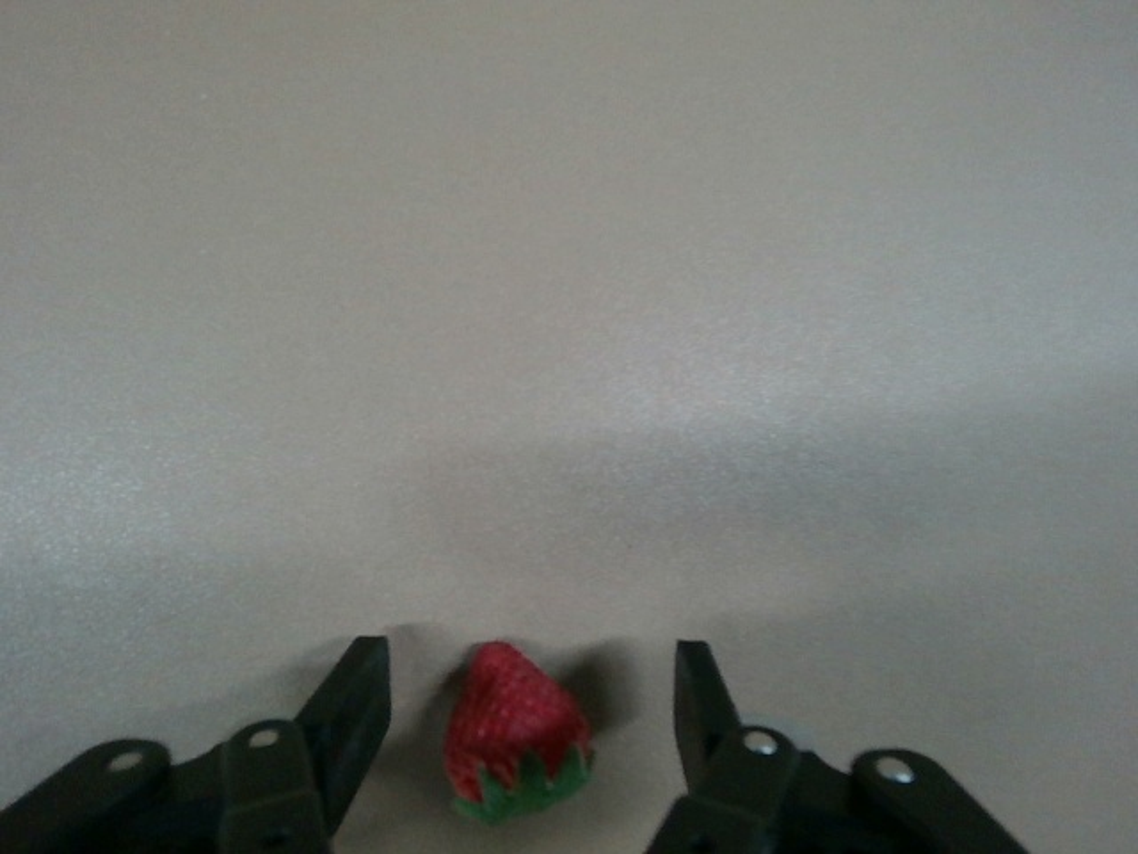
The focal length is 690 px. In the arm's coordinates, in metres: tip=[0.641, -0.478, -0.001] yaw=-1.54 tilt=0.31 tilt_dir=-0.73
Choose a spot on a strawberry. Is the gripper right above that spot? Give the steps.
Strawberry: pixel (516, 751)
Spot straight below the gripper: (531, 695)
Gap right in the picture ≈ -0.006 m
Gap up in the picture ≈ -0.005 m
Picture right, in the arm's axes = (cos(yaw), sin(yaw)) = (cos(-1.54), sin(-1.54)) = (0.031, -1.000)
Picture up, in the arm's axes = (-sin(yaw), cos(yaw)) = (1.000, 0.031)
Move = gap right * picture right + gap up * picture up = -0.006 * (0.031, -1.000) + (-0.005) * (1.000, 0.031) = (-0.005, 0.006) m
Goal = tip + move = (0.641, -0.478) + (-0.005, 0.006) = (0.636, -0.472) m
Distance to move = sqrt((-0.005)^2 + 0.006^2) = 0.008 m
Lined up (within 0.02 m)? 0.008 < 0.02, so yes
